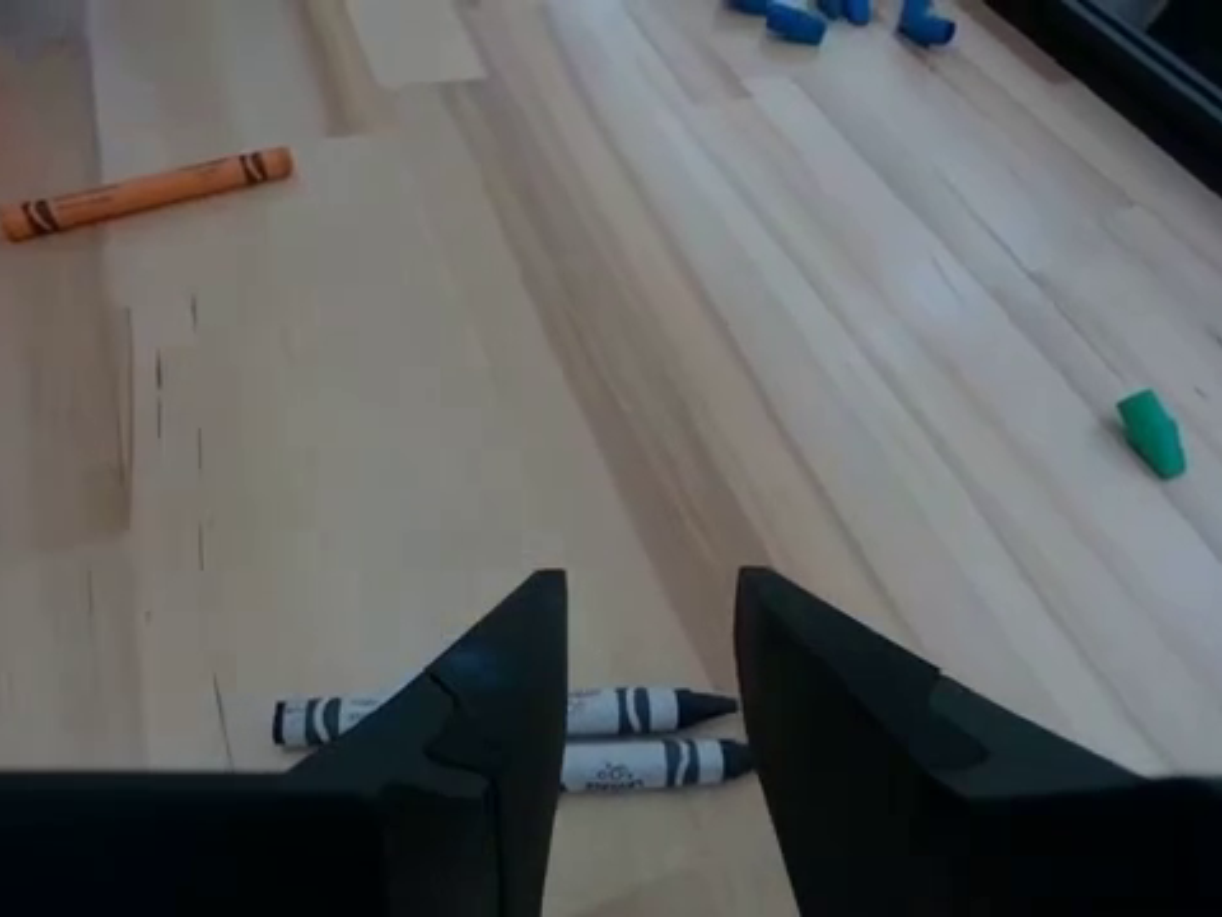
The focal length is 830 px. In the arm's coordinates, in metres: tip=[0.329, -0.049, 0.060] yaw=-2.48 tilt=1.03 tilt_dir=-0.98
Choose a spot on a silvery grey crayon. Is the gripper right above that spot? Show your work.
Silvery grey crayon: at (673, 762)
Where the gripper would land: (590, 766)
Offset right in the picture: about 0.016 m
Offset up in the picture: about 0.001 m
Picture right, in the arm's axes = (cos(yaw), sin(yaw)) = (cos(-2.48), sin(-2.48)) = (-0.789, -0.614)
Picture up, in the arm's axes = (-sin(yaw), cos(yaw)) = (0.614, -0.789)
Move = offset right * picture right + offset up * picture up = 0.016 * (-0.789, -0.614) + 0.001 * (0.614, -0.789) = (-0.012, -0.011) m
Target = tip + move = (0.329, -0.049) + (-0.012, -0.011) = (0.317, -0.060) m
Distance to move = sqrt((-0.012)^2 + (-0.011)^2) = 0.016 m
Lined up (within 0.02 m)? 0.016 < 0.02, so yes
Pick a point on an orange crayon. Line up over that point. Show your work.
Orange crayon: at (49, 215)
Where the gripper would land: (590, 766)
Offset right in the picture: about -0.151 m
Offset up in the picture: about 0.144 m
Picture right, in the arm's axes = (cos(yaw), sin(yaw)) = (cos(-2.48), sin(-2.48)) = (-0.789, -0.614)
Picture up, in the arm's axes = (-sin(yaw), cos(yaw)) = (0.614, -0.789)
Move = offset right * picture right + offset up * picture up = -0.151 * (-0.789, -0.614) + 0.144 * (0.614, -0.789) = (0.208, -0.021) m
Target = tip + move = (0.329, -0.049) + (0.208, -0.021) = (0.537, -0.070) m
Distance to move = sqrt(0.208^2 + (-0.021)^2) = 0.209 m
Already lined up (within 0.02 m)? 0.209 >= 0.02, so no
